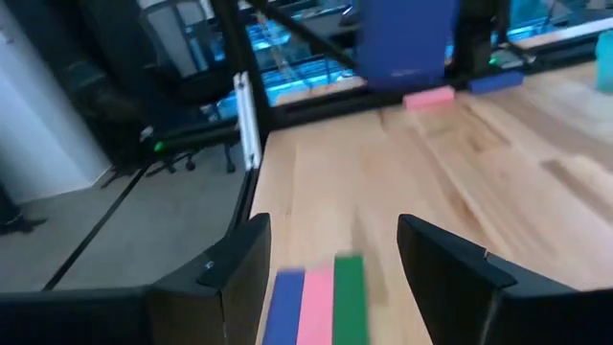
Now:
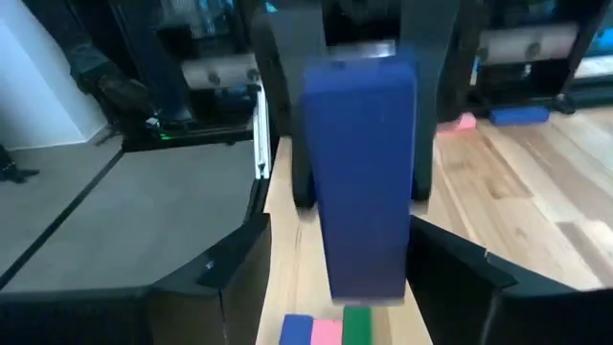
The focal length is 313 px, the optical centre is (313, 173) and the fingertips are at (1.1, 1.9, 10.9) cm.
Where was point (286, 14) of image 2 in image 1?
out of view
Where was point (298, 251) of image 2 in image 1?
[289, 219]
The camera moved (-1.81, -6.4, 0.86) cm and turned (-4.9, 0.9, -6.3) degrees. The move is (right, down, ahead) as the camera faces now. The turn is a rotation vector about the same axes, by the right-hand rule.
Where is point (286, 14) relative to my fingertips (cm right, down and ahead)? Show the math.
Same point in image 1: out of view, so can't triangulate
Depth by eye ≈ 10.9 cm
Right of the camera = (x - centre x) · depth / focal length = (286 - 313) · 10.9 / 313 = -0.9 cm
Down from the camera = (y - centre y) · depth / focal length = (14 - 173) · 10.9 / 313 = -5.5 cm
Offset = (right, down, depth) - fingertips = (-0.9, -5.5, 10.9) - (1.1, 1.9, 10.9) = (-2.0, -7.4, 0.0) cm
Between the fingers? no
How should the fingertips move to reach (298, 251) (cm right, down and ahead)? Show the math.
Same point in image 1: (289, 219)
Lens distortion: small
Without the rotation = (289, 219) rotated by (4.9, -0.9, 6.3) degrees = (281, 189)
Disparity in y = 189 - 251 = -62 px
Pixels from centre = 189 - 173 = 16 px
Depth = (focal length · move down - pixels from centre · move ahead) / disparity = (313 · (-6.4) - 16 · 0.86) / (-62) = (-2003.2 - 13.76) / (-62) = -2016.96 / (-62) = 32.5 cm
Right of the camera = (x - centre x) · depth / focal length = (298 - 313) · 32.5 / 313 = -1.6 cm
Down from the camera = (y - centre y) · depth / focal length = (251 - 173) · 32.5 / 313 = 8.1 cm
Offset = (right, down, depth) - fingertips = (-1.6, 8.1, 32.5) - (1.1, 1.9, 10.9) = (-2.7, 6.2, 21.6) cm
Between the fingers? no
